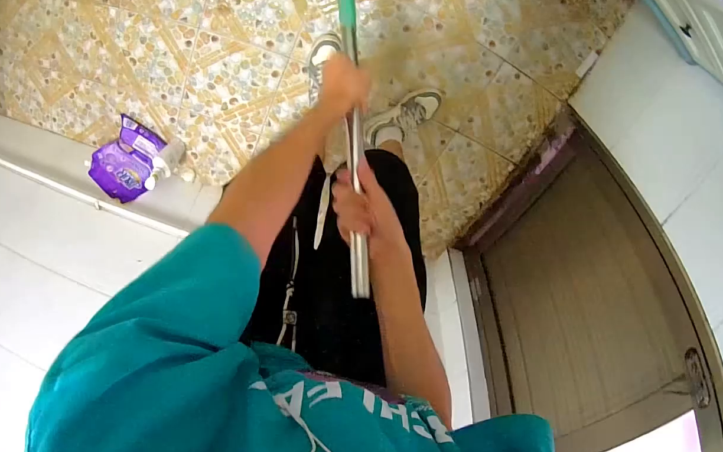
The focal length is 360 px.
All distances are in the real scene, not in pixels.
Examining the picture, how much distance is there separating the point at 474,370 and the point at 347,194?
94.8 centimetres

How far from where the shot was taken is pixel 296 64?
38.36 inches

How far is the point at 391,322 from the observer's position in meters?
0.45

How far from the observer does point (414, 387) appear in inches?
16.65

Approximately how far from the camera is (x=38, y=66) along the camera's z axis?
2.651 feet

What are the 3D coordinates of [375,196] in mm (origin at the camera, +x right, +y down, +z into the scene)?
(18, -38, 467)

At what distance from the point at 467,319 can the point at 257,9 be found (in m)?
1.25

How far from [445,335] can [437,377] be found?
35.68 inches

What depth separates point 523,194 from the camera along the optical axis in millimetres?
1261

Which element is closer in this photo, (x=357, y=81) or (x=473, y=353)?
(x=357, y=81)

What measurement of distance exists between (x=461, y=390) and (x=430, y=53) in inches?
41.83

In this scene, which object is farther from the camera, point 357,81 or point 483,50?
point 483,50

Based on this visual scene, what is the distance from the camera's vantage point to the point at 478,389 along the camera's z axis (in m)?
1.09

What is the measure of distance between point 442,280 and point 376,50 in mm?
894

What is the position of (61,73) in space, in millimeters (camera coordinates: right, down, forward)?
(-1028, -526, 848)

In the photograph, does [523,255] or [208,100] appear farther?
[523,255]

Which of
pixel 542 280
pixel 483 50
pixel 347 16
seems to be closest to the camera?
pixel 347 16

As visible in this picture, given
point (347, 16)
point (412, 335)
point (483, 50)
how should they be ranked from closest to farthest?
point (412, 335) < point (347, 16) < point (483, 50)

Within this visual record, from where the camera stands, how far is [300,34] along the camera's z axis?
0.91m

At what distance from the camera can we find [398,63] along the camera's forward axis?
98.9 cm

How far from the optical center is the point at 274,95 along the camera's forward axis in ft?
3.41

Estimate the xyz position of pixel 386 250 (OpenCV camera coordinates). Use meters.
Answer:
(0.032, 0.031, 0.455)

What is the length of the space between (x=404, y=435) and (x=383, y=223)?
0.27m
